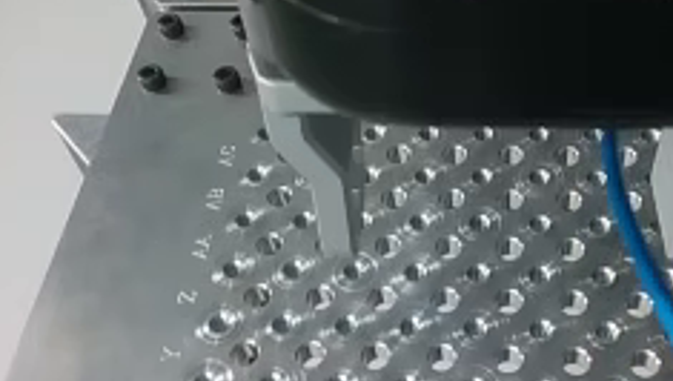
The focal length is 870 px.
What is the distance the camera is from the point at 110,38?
1455 millimetres

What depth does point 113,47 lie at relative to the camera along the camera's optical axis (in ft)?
4.728

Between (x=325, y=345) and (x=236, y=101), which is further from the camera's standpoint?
(x=236, y=101)

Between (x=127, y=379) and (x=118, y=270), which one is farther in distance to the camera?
(x=118, y=270)

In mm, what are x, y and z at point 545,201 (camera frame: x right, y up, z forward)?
(71, -4, 289)

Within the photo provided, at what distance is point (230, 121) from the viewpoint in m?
0.335

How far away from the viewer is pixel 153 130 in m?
0.338

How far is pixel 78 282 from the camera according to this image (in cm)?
29.9

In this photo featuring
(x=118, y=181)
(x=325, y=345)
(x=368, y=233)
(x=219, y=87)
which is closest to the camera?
(x=325, y=345)

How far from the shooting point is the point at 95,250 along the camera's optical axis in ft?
1.003

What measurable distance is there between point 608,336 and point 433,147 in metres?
0.094

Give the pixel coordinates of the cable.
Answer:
[654, 285]

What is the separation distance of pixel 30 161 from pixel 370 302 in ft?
3.733

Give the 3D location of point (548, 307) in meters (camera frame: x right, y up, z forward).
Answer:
(0.065, -0.036, 0.264)

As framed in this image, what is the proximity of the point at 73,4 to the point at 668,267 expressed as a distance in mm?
1407

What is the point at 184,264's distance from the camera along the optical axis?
11.67 inches

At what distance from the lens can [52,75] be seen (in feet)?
4.661

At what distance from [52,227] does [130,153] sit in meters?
0.961
